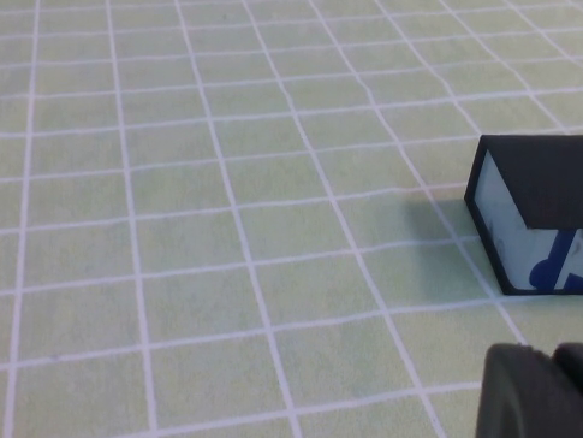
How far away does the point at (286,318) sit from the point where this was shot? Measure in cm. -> Depth: 28.9 cm.
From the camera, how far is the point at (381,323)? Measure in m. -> That's 0.290 m.
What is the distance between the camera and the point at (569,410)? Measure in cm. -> Close to 8.8 cm.
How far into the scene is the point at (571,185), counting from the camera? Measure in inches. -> 12.1 in from the camera.
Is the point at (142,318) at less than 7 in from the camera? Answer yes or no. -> no
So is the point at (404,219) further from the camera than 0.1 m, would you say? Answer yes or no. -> yes
